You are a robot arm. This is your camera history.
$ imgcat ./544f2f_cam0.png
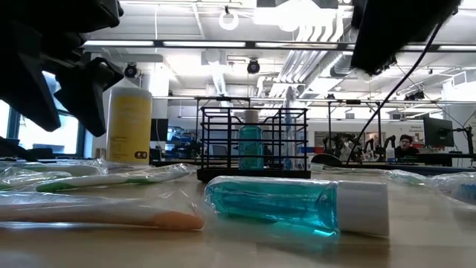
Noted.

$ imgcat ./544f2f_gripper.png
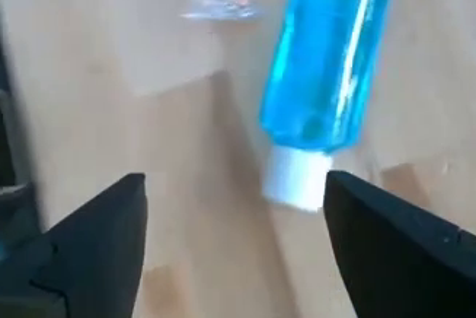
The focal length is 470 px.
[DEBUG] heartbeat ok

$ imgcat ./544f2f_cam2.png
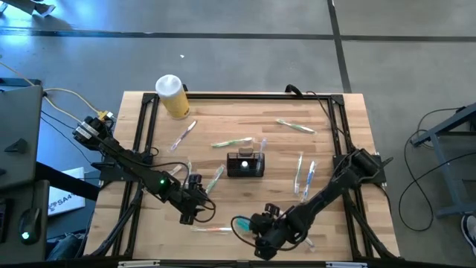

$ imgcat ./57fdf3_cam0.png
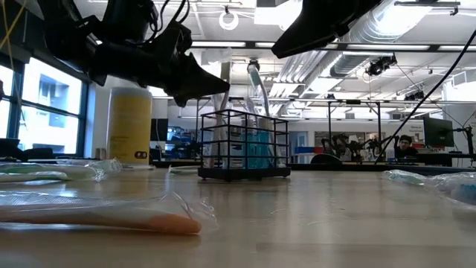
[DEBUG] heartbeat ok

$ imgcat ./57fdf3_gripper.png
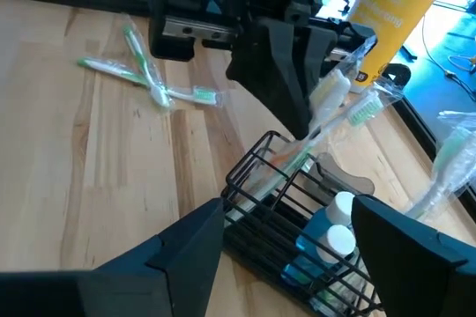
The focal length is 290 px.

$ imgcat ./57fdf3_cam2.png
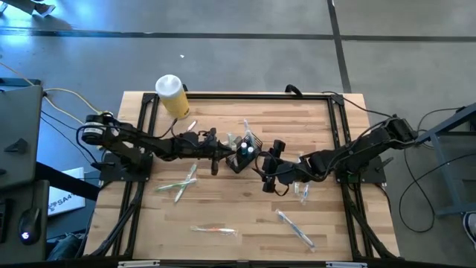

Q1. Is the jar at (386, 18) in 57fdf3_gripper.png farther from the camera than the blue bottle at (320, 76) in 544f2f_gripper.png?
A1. Yes

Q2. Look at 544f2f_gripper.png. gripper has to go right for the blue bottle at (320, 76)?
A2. Yes

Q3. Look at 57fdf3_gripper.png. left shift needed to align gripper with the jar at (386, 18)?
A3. No

